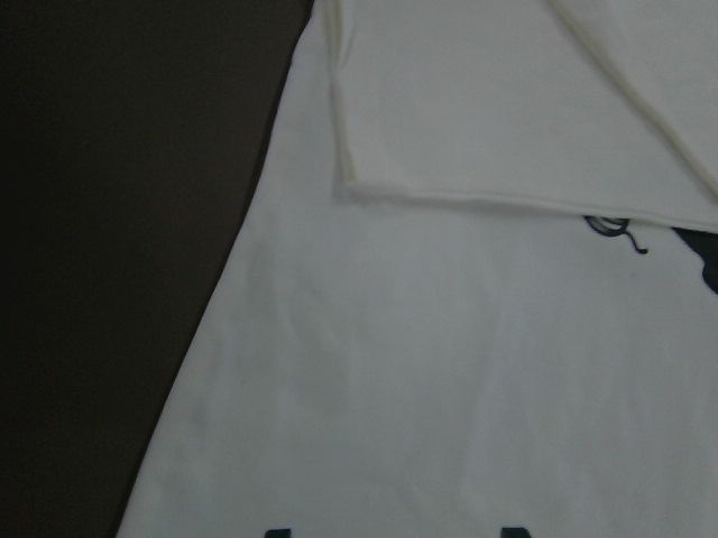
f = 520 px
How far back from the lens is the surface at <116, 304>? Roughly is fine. 19 cm
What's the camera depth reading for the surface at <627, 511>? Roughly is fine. 25 cm
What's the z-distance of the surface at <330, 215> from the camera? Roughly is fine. 21 cm
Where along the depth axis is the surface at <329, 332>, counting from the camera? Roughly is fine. 21 cm
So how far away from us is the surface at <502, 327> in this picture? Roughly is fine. 24 cm
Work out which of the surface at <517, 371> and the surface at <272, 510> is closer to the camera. The surface at <272, 510>
